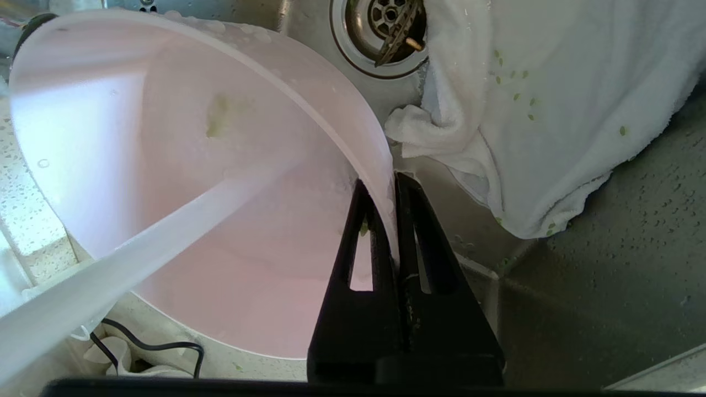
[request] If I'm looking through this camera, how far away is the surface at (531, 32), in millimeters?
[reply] 318 mm.
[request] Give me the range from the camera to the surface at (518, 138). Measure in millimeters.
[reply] 369 mm.
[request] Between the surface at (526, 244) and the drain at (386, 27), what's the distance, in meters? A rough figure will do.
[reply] 0.31 m.
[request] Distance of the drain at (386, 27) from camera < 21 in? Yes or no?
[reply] Yes.
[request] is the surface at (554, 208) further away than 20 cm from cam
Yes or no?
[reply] Yes.
